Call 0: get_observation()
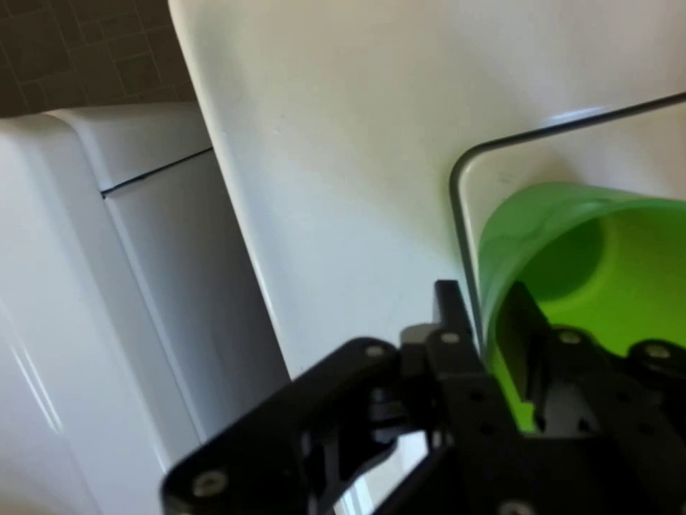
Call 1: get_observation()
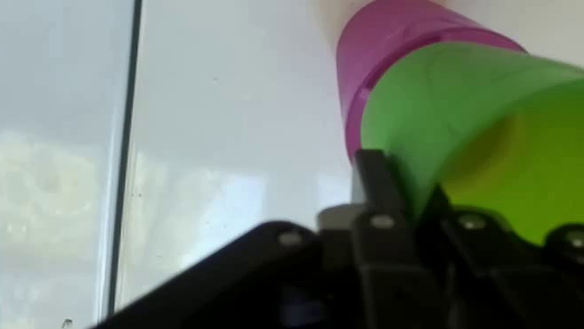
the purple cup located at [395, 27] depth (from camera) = 25 cm
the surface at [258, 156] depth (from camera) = 34 cm
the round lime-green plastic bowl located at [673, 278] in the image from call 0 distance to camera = 17 cm
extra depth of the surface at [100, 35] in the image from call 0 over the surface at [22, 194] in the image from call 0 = 85 cm
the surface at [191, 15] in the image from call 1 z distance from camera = 30 cm
